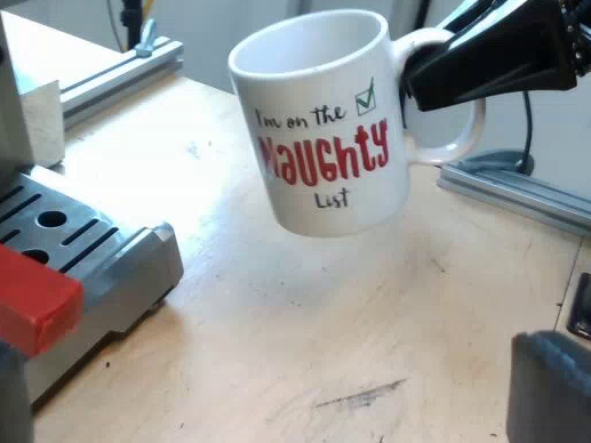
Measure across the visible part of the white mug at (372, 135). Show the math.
True span ≈ 11.0 cm
Edge pixels: (332, 10), (396, 210)
Span in pixels = √((396 - 332)² + (210 - 10)²) = 210 px
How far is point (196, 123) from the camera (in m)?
0.698
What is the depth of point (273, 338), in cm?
46.9
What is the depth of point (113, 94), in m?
0.704
